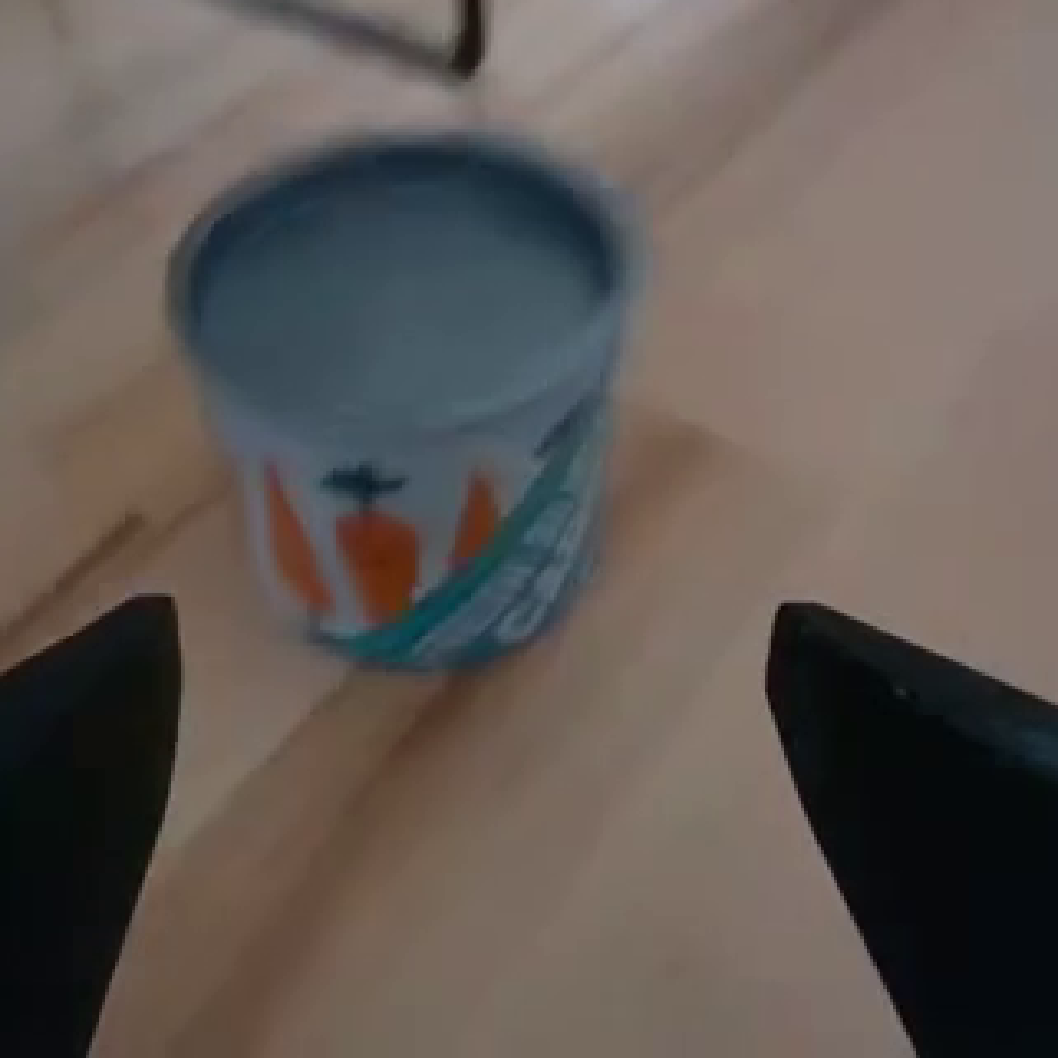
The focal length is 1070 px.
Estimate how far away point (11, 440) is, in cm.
20.4
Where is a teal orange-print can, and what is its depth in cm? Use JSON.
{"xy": [407, 271], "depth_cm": 14.9}
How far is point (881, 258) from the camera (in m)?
0.220
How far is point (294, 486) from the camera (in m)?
0.137
